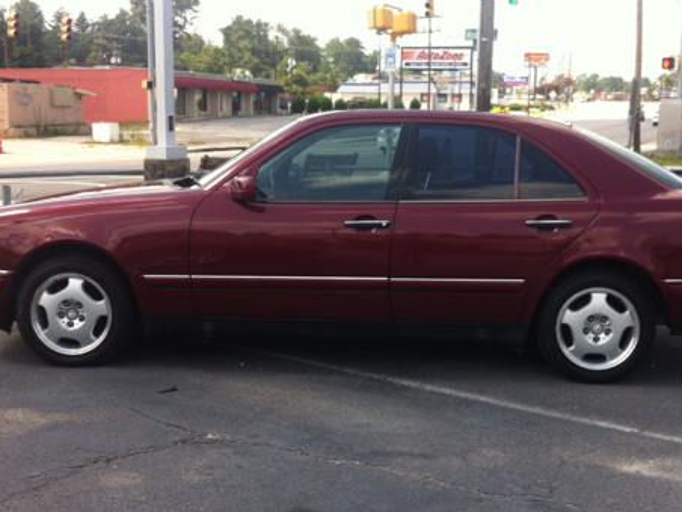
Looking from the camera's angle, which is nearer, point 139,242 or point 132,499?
point 132,499

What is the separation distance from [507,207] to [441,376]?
114 centimetres

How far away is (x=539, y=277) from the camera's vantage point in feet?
16.9

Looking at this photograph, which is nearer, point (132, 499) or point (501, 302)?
point (132, 499)

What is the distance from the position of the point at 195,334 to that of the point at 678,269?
130 inches

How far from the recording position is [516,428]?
4567mm

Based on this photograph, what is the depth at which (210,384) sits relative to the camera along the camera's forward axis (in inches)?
208

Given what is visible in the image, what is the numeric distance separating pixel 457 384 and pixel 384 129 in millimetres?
1636

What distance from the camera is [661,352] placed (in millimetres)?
6085

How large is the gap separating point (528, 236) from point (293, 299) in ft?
4.84

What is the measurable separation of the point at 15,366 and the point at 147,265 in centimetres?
111

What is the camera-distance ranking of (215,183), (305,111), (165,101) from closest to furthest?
(215,183) → (165,101) → (305,111)

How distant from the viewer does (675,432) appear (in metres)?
4.52

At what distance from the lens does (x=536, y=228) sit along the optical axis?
513 cm

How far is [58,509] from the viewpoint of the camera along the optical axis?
3636 millimetres

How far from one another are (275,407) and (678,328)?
2496 mm

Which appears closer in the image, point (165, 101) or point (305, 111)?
point (165, 101)

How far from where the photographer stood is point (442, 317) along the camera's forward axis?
529cm

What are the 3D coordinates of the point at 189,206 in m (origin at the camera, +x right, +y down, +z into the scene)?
(-0.93, -0.31, 5.40)

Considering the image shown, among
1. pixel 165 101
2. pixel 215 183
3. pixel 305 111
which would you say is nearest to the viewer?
pixel 215 183

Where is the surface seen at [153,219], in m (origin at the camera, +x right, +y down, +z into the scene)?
(-1.15, -0.22, 5.40)

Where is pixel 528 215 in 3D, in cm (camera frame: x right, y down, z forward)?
(113, -24, 516)

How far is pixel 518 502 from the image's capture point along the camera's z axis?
12.1 feet
